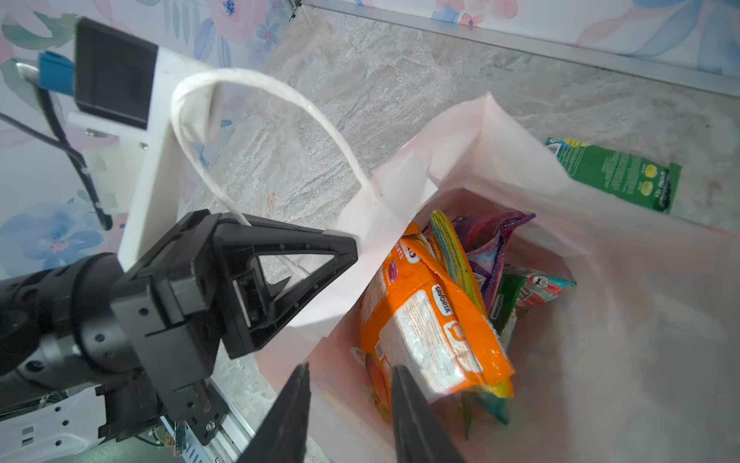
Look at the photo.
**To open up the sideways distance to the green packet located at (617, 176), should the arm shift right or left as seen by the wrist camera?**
left

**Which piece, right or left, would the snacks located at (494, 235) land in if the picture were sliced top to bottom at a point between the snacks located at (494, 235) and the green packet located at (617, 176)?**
left

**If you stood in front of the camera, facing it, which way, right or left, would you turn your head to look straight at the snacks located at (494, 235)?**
left

